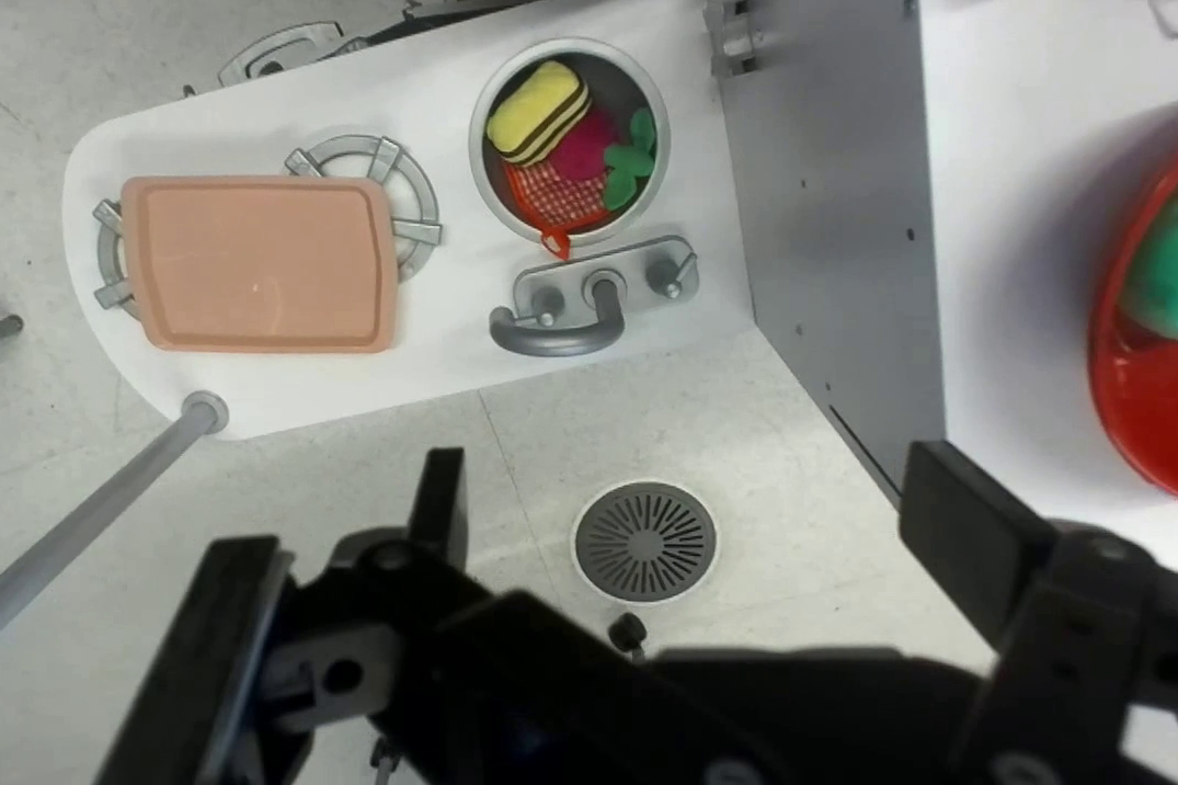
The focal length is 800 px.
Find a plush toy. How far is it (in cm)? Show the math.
Location: (533, 104)
Edges: (500, 153), (576, 76)
Size in pixels = √((576 - 500)² + (153 - 76)²) = 108 px
Physical size ≈ 8.5 cm
Depth = focal length · physical size / size in pixels = 800 · 8.5 / 108 = 63.0 cm
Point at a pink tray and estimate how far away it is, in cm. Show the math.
Location: (265, 264)
Edges: (127, 264), (395, 264)
Size in pixels = 395 - 127 = 268 px
Physical size ≈ 22.7 cm
Depth = focal length · physical size / size in pixels = 800 · 22.7 / 268 = 67.8 cm
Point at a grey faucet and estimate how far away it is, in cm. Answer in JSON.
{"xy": [561, 338], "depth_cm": 56.2}
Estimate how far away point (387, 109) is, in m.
0.651
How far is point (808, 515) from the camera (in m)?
1.251
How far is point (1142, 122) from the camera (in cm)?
28.2
